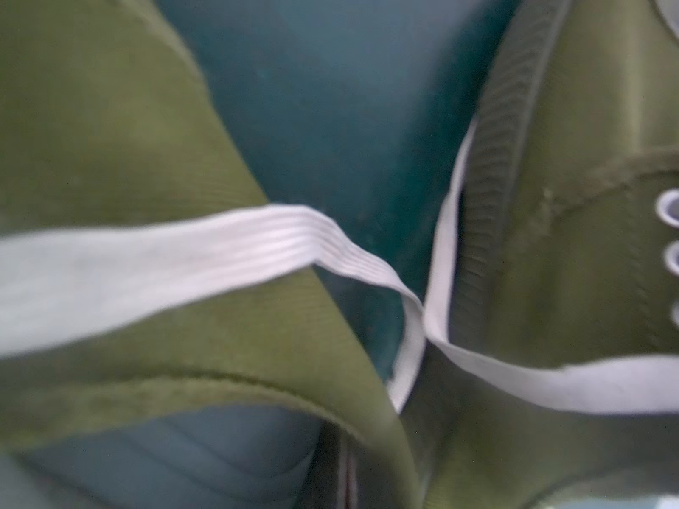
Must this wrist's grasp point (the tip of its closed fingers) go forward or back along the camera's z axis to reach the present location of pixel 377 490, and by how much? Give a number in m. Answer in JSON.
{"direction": "back", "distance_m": 0.031}

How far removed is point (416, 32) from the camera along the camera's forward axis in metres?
0.11

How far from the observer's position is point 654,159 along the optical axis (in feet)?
0.27

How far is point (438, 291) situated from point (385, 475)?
6.1 centimetres

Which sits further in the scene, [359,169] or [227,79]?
[359,169]

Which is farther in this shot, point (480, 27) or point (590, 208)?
point (480, 27)

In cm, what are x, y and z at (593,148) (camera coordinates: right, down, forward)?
(8.1, -3.2, 9.1)

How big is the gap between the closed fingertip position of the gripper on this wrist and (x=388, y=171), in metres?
0.09

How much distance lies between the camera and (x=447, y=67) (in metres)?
0.12

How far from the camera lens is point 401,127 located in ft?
0.39

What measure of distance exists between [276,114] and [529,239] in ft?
0.31

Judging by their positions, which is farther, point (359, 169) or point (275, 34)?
point (359, 169)

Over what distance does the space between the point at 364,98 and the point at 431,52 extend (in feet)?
0.12

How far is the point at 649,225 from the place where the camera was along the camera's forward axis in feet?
0.26

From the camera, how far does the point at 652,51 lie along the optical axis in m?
0.10

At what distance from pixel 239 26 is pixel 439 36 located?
0.261ft

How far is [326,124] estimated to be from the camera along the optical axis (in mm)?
105

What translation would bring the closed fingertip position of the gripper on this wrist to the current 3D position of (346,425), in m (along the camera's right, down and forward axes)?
(0.002, -0.012, -0.028)

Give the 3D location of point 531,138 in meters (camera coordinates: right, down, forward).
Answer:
(0.069, -0.039, 0.103)

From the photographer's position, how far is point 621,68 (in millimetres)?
96

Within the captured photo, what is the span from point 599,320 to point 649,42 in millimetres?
96

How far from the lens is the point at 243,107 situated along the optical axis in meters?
0.09

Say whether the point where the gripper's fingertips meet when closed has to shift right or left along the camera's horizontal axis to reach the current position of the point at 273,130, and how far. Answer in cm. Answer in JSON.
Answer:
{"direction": "left", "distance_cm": 2.3}

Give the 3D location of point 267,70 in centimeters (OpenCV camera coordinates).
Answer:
(-2.4, -5.7, 9.4)

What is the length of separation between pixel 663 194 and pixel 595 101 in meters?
0.04
